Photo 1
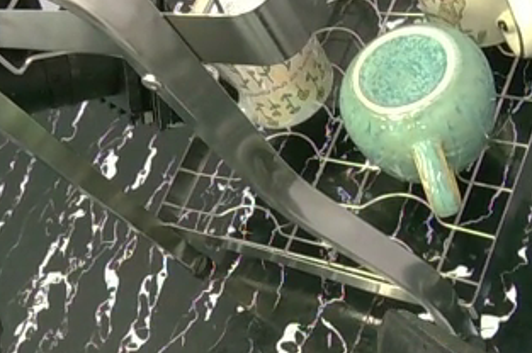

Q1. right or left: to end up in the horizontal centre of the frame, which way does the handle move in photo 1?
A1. left

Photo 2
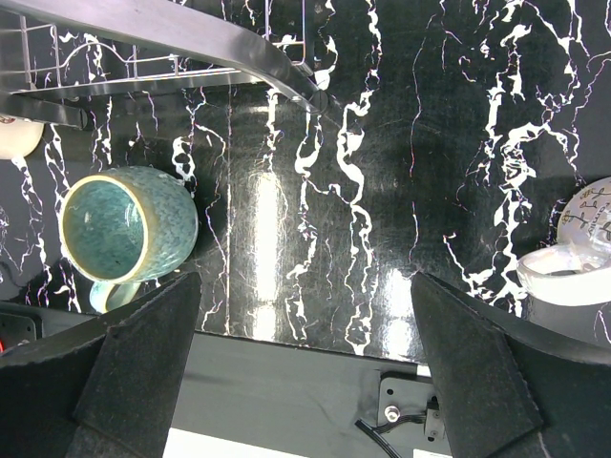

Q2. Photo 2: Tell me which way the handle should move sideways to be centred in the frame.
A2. right

